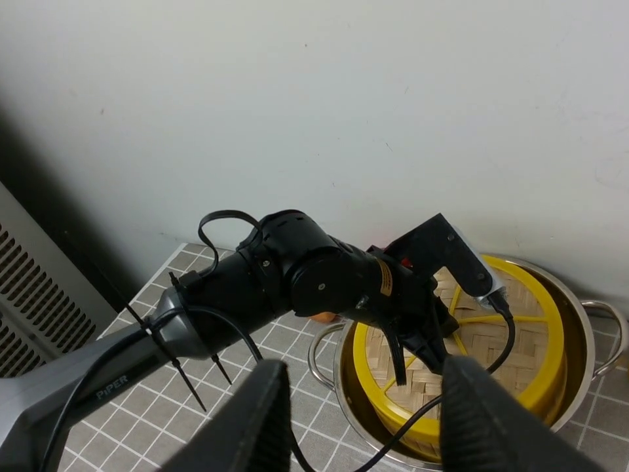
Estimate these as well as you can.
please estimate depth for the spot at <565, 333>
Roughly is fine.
Close to 610 mm.

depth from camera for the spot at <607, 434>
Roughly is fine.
Approximately 579 mm.

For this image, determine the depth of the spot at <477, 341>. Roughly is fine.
Somewhere near 593 mm.

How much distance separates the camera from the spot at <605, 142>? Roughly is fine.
511 mm from the camera.

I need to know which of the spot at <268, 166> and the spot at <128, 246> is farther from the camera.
The more distant is the spot at <128, 246>.

